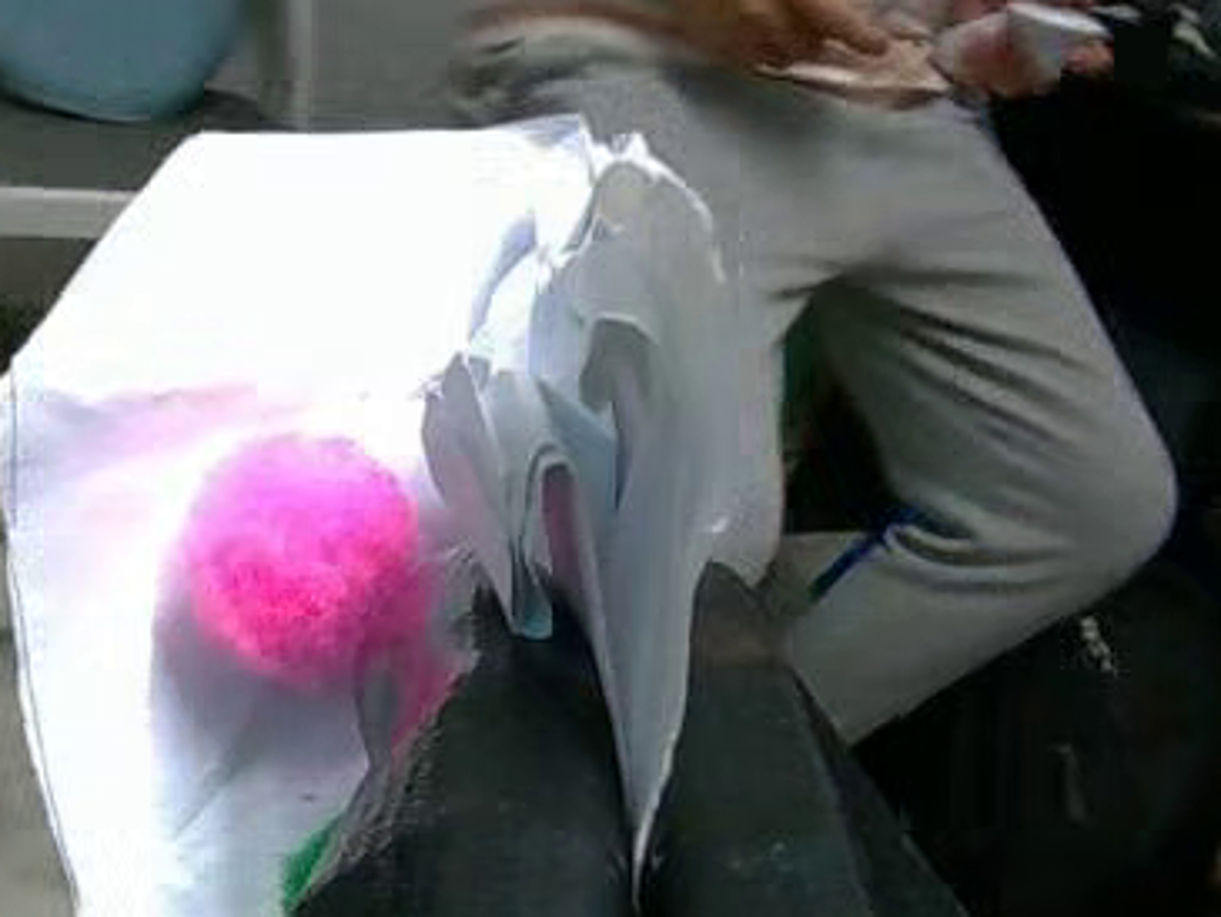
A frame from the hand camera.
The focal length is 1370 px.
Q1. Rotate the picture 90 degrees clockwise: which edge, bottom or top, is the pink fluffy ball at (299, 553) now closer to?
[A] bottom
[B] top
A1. B

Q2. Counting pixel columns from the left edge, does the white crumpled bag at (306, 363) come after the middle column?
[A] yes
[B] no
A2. B

